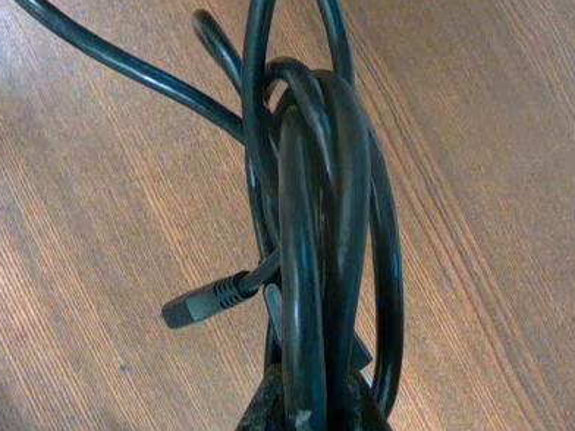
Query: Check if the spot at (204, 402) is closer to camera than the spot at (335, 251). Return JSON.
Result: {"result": false}
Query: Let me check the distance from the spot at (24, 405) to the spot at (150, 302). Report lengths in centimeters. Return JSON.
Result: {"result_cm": 9.7}
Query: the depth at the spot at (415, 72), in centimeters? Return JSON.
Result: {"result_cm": 38.8}
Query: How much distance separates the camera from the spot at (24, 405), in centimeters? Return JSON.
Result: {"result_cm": 30.9}
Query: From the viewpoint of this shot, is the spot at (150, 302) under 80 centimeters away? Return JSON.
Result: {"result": true}
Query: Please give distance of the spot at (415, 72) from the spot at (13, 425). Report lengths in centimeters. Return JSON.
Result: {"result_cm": 38.1}
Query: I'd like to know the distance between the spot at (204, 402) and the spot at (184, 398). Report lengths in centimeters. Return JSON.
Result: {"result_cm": 1.4}
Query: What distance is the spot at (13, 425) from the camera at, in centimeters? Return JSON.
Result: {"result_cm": 30.6}
